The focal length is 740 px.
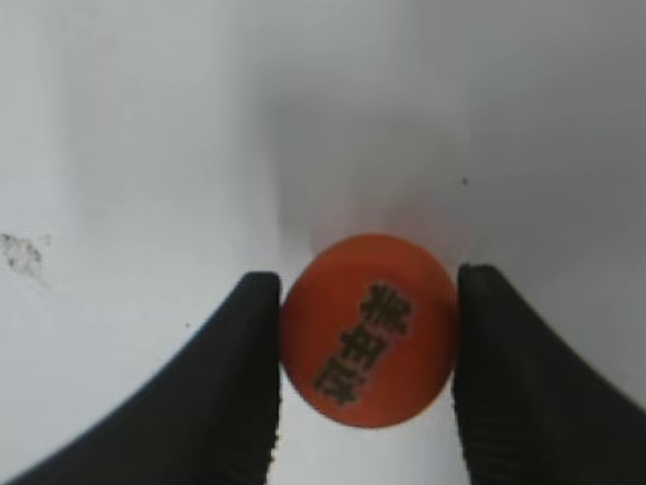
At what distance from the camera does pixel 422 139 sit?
0.125 meters

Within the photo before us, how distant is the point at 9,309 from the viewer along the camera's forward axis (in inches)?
5.93

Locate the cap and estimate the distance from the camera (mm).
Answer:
(371,329), 114 mm

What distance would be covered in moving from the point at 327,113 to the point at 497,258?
0.131 ft

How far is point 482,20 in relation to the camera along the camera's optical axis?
4.58 inches

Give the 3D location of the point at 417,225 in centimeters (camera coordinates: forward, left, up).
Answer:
(13.2, -1.7, 0.3)

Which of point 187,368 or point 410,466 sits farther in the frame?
point 410,466

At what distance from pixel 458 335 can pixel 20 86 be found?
0.086 meters

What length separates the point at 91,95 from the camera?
131 mm

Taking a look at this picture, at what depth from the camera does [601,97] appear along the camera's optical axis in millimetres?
118

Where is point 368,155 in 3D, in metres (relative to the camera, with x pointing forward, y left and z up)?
(0.128, -0.008, 0.015)

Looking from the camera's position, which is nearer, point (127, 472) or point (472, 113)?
point (127, 472)

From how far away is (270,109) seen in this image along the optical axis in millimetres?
127

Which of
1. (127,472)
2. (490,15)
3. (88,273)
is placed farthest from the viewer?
(88,273)

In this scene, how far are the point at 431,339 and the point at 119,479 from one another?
5.6 cm

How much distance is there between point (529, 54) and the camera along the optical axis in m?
0.117

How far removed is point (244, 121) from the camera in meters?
0.129

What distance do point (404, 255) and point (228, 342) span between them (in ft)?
0.109
